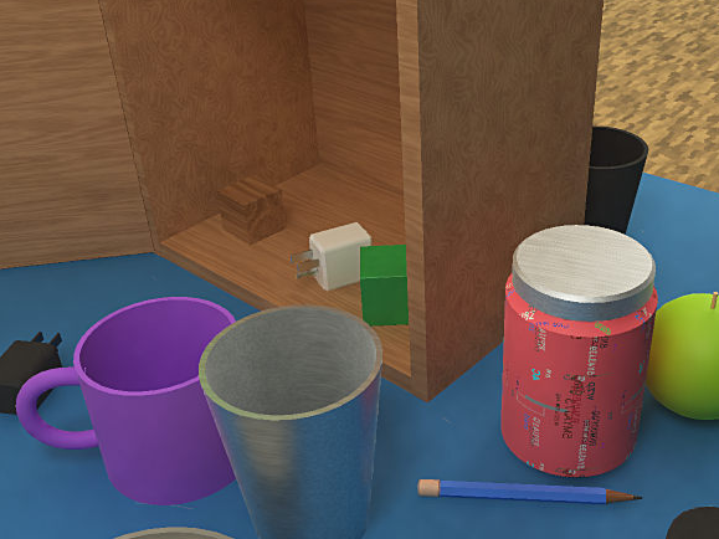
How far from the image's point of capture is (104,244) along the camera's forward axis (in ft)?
2.290

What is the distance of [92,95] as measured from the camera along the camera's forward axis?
0.635 metres

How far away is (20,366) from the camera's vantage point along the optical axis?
1.813ft

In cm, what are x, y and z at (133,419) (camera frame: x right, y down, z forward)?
(-11.3, 7.5, 45.5)

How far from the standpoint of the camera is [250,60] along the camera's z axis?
27.59 inches

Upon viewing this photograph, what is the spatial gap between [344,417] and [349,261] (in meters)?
0.241

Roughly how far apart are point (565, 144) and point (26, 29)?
0.360 metres

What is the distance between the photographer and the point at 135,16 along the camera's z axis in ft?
2.025

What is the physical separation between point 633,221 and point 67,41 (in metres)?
0.440

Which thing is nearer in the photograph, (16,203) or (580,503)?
(580,503)

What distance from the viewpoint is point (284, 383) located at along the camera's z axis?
0.463 metres

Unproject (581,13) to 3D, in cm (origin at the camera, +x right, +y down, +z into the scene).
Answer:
(13.1, -15.1, 51.9)

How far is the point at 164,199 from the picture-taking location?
687 mm

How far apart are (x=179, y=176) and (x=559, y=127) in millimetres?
298

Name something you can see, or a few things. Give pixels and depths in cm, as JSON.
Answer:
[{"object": "block", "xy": [384, 285], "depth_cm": 57.1}, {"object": "charger", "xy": [333, 256], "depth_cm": 61.1}, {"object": "mug", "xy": [144, 427], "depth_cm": 45.8}]

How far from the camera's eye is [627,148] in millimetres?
656
